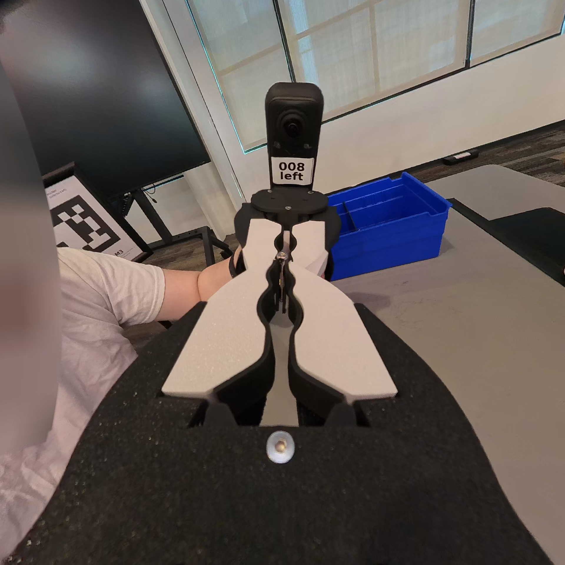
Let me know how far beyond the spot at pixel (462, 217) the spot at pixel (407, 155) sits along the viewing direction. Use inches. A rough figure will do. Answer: 82
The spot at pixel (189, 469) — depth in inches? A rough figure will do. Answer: 2
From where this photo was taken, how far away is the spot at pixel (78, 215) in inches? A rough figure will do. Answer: 26
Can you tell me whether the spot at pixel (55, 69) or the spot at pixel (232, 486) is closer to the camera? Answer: spot at pixel (232, 486)
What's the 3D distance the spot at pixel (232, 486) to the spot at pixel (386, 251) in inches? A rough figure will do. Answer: 18
